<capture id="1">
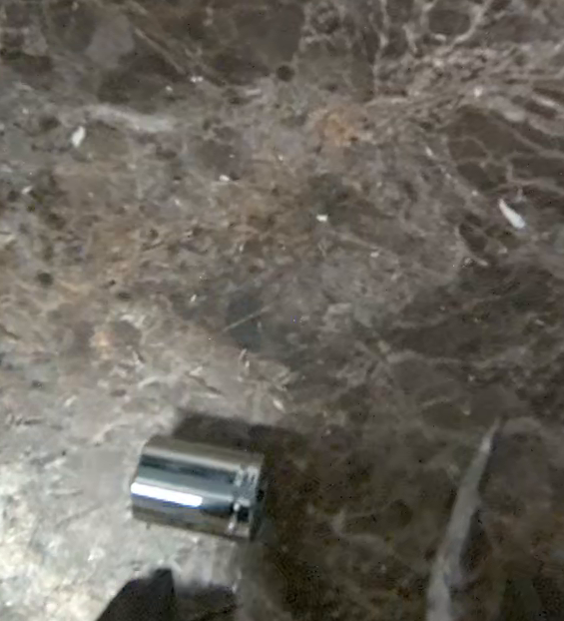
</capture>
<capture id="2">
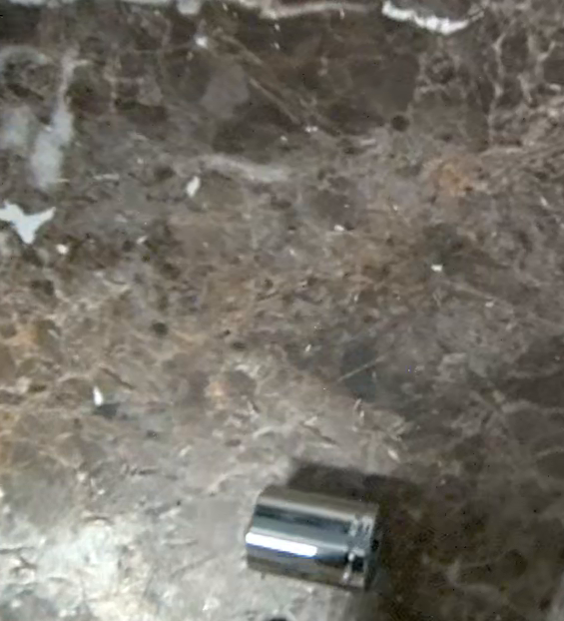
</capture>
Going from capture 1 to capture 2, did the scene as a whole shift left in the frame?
no
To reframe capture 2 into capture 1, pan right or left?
right
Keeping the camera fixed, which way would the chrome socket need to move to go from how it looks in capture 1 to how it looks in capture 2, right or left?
right
